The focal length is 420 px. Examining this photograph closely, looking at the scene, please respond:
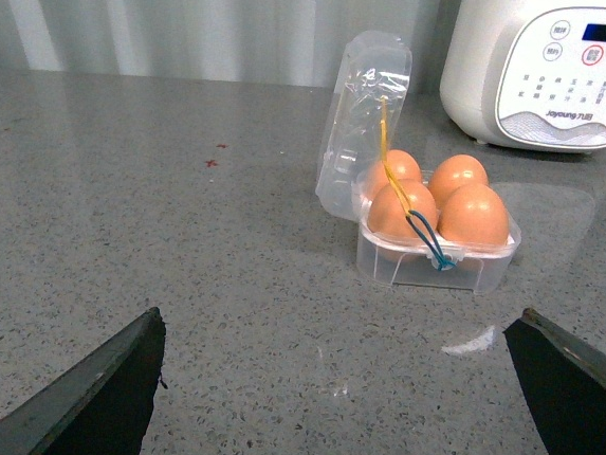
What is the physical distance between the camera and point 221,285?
0.260m

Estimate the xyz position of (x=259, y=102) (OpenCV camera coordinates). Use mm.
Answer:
(-64, -186, 629)

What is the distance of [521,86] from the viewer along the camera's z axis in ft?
1.416

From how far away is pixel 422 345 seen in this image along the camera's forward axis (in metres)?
0.228

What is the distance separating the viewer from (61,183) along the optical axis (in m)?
0.367

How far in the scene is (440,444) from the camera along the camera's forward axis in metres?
0.179

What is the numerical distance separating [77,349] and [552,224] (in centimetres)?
36.0

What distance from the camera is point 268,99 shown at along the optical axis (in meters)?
0.643

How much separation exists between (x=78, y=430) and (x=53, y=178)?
36.8 cm

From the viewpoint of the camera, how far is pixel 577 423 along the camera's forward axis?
80 millimetres

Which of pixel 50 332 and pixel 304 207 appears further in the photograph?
pixel 304 207

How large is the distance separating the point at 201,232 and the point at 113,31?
56.1 cm

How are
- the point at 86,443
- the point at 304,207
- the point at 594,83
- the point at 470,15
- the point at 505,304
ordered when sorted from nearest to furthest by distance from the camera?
the point at 86,443
the point at 505,304
the point at 304,207
the point at 594,83
the point at 470,15

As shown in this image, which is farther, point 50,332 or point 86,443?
point 50,332

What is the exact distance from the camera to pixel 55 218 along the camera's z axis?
0.317m

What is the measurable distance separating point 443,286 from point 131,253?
8.13 inches

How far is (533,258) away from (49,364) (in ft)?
1.028

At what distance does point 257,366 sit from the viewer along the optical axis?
209 millimetres

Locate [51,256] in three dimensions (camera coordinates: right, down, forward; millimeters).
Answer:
(-167, 19, 276)

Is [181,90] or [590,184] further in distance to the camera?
[181,90]

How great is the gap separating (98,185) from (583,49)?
0.469 meters

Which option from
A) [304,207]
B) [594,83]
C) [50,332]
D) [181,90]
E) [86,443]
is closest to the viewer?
[86,443]

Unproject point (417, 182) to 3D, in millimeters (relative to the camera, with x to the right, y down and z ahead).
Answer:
(71, -28, 262)
